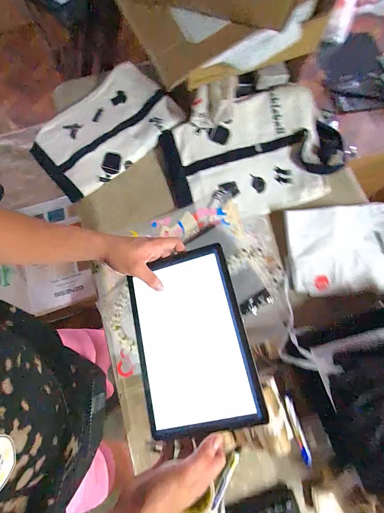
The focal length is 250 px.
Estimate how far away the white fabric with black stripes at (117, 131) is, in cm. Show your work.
Edge pixels: (51, 179), (163, 88)
Actual size ≈ 40.0 cm
Apparent size = √((163 - 51)² + (179 - 88)²) = 144 px
Distance = focal length · actual size / apparent size = 250 · 40.0 / 144 = 69.4 cm
